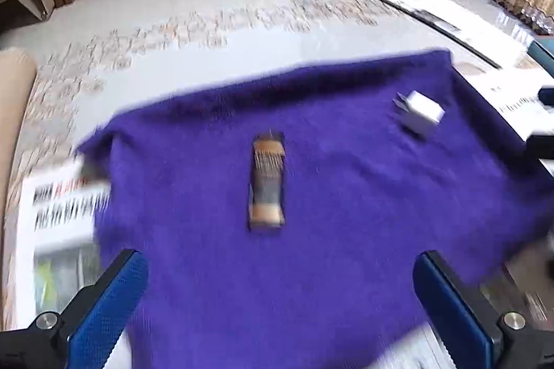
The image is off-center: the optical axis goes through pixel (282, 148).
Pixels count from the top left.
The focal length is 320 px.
Input: Output the position of the black lighter relative to the camera: x, y, z in inches, axes x forward, y right, z up.
Output: (8.0, -0.4, -1.3)
